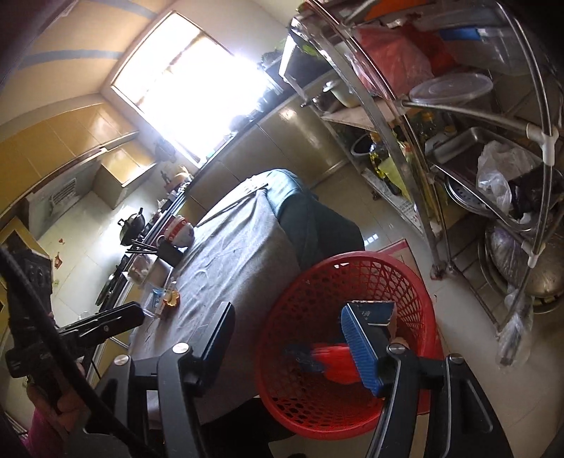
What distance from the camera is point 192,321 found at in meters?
0.378

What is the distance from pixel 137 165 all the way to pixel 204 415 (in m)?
2.254

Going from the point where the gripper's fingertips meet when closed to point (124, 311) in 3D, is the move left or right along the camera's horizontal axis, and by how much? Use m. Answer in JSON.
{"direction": "left", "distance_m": 0.139}

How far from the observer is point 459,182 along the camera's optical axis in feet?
0.918

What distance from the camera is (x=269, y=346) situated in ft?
0.971

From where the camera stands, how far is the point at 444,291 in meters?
0.566

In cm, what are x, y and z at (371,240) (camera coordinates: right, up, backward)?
(41.3, 3.5, -98.3)

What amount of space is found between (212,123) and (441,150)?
2.227 m

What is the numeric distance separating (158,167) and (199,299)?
233.0 centimetres

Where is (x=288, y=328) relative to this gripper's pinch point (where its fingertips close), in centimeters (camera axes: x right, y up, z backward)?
(0.5, -9.0, -19.6)

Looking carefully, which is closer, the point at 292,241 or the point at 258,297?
the point at 258,297

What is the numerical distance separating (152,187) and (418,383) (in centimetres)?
278.2

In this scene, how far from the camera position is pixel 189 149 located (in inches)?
82.37

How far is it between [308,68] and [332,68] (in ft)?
0.812

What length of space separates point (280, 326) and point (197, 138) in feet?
7.750

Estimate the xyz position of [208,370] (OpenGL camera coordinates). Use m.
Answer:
(-0.031, -0.049, -0.073)

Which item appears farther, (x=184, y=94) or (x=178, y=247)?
(x=184, y=94)

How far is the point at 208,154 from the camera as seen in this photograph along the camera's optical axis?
2140 millimetres

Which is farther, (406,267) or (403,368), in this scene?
(406,267)

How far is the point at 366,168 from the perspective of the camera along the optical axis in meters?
1.073

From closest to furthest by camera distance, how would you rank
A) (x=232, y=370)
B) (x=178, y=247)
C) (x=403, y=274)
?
(x=403, y=274) → (x=232, y=370) → (x=178, y=247)

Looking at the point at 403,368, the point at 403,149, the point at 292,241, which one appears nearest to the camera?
the point at 403,368

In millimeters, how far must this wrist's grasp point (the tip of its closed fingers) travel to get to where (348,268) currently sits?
200

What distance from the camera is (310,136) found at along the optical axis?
4.900 ft

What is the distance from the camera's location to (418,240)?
77.7 centimetres

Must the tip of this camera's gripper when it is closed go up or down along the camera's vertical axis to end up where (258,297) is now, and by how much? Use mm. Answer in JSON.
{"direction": "down", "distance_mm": 34}

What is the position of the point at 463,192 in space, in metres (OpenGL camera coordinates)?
(0.341, 0.106, -0.301)
